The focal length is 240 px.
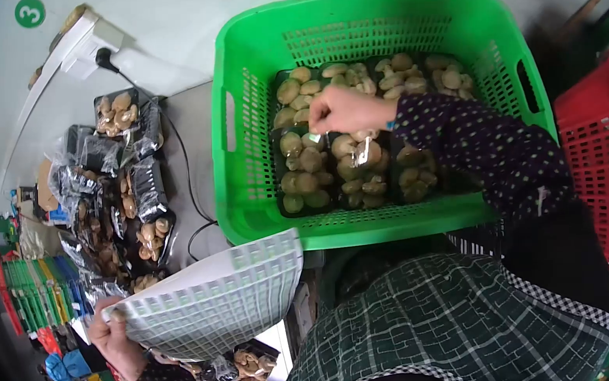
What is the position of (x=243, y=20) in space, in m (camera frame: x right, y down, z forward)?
(-0.116, -0.306, 0.349)

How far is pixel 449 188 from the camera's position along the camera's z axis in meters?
0.50

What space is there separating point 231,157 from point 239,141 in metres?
0.05

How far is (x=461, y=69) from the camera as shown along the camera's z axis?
45.0cm

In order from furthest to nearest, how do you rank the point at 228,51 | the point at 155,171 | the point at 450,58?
the point at 155,171, the point at 450,58, the point at 228,51

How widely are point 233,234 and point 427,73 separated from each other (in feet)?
1.81

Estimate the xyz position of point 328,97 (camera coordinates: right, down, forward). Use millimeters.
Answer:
(32, -127, 311)

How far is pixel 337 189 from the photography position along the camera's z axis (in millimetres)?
536

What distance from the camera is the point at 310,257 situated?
2.835ft

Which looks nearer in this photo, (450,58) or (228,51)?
(228,51)

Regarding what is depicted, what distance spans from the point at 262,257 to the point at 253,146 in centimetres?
25.7

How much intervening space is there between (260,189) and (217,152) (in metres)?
0.14

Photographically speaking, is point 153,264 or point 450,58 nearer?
point 450,58

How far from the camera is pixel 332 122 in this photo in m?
0.32

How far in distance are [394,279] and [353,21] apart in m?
0.47

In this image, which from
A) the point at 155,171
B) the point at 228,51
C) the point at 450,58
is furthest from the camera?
the point at 155,171

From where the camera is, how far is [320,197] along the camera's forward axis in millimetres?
516

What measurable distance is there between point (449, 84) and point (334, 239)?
434 mm

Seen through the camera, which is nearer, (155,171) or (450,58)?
(450,58)

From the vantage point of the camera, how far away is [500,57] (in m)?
0.32

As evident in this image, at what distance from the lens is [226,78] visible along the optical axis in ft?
1.23

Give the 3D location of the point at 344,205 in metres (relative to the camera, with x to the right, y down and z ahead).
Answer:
(0.091, 0.034, 0.545)

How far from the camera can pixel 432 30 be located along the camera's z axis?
39.6 centimetres
